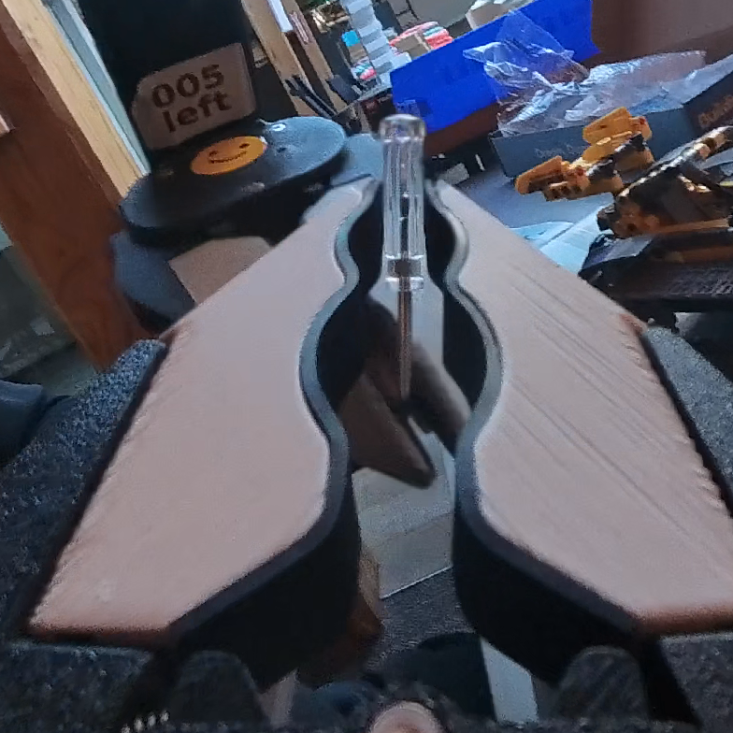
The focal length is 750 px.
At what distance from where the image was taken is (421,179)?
5.23 inches

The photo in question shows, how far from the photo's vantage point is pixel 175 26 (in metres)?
0.218

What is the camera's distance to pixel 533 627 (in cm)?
7.4

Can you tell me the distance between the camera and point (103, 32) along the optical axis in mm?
210

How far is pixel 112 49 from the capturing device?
8.49 inches
